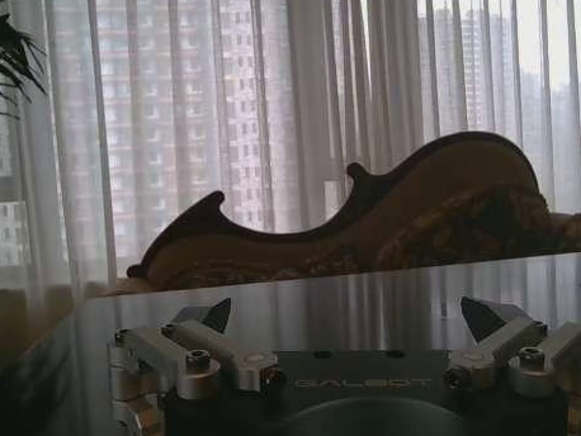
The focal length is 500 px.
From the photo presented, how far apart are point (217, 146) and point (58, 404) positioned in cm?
215.0

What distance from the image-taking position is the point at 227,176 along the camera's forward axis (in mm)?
2485

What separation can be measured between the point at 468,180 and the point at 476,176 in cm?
3.9

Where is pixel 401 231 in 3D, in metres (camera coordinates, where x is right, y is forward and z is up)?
(0.410, 1.822, -0.047)

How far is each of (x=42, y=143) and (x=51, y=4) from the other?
0.652m

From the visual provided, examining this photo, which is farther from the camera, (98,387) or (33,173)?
(33,173)

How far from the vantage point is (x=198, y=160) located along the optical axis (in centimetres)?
246.1

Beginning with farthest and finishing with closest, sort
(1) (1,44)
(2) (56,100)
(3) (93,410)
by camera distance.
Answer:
(2) (56,100), (1) (1,44), (3) (93,410)

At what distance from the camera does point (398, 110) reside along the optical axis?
8.477 feet

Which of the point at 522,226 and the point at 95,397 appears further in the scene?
the point at 522,226

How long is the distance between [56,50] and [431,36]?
187.0 cm

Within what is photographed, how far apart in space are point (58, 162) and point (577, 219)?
2235 millimetres

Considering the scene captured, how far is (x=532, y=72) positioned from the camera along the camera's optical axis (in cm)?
265.4

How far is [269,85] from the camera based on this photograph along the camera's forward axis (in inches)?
97.41

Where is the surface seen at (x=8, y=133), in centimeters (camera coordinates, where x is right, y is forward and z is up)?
(-131.8, 239.1, 39.9)

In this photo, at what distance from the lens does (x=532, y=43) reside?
8.664ft

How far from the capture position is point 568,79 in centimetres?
267.6

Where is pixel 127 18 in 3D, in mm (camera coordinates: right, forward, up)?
(-773, 2367, 952)

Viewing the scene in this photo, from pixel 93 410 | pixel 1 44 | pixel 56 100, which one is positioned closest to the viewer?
pixel 93 410

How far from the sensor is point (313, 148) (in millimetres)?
2531

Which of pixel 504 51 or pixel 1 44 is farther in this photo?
pixel 504 51

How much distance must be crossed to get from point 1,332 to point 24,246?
42.3cm

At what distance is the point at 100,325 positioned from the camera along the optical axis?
1.851 feet
